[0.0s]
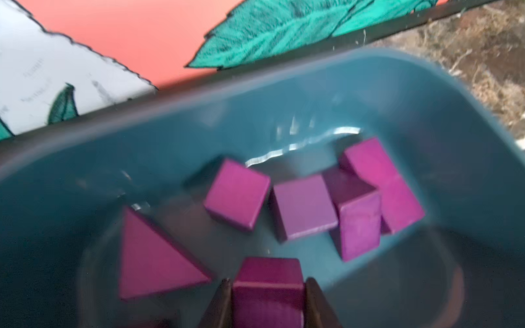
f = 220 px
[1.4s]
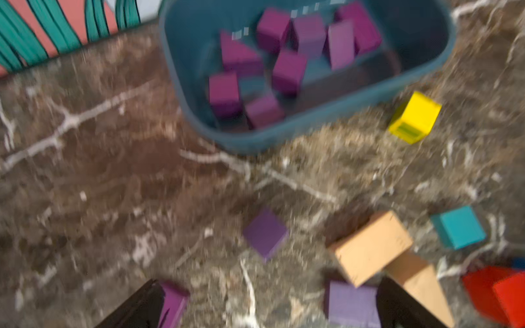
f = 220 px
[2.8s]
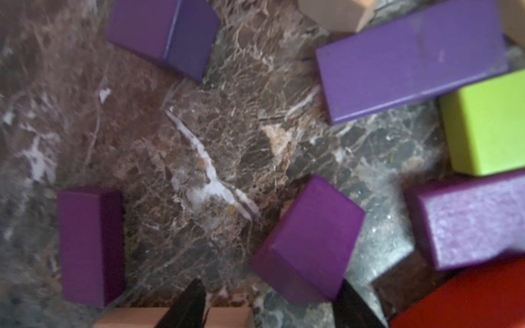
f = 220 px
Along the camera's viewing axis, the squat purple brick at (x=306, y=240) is 3.3 inches out.
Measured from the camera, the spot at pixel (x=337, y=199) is 3.6 inches away.
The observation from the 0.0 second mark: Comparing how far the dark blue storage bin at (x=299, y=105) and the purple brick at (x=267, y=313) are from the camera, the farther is the dark blue storage bin.
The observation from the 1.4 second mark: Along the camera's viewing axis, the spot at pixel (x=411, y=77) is 6.9 inches out.
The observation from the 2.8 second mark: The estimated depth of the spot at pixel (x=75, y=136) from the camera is 5.3 inches.
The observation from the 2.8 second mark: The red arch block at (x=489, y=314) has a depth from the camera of 2.8 inches.
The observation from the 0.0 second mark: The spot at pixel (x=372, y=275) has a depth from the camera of 5.4 inches.
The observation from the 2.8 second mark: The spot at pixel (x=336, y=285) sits 3.1 inches from the camera.
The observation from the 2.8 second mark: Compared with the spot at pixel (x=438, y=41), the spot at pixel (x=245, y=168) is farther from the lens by 1.4 inches.
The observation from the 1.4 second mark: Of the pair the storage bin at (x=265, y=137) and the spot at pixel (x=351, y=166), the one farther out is the spot at pixel (x=351, y=166).
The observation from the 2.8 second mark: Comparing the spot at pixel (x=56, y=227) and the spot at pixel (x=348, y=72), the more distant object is the spot at pixel (x=56, y=227).
